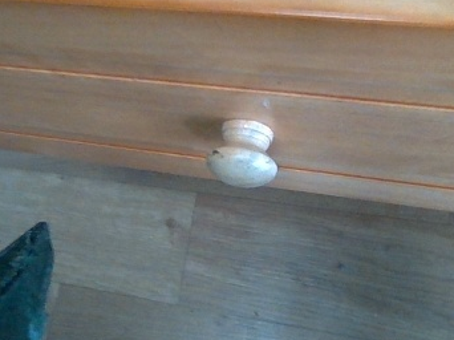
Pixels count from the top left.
jaw tips to the knob at [244, 153] forward along the tool axis (m) = 0.070
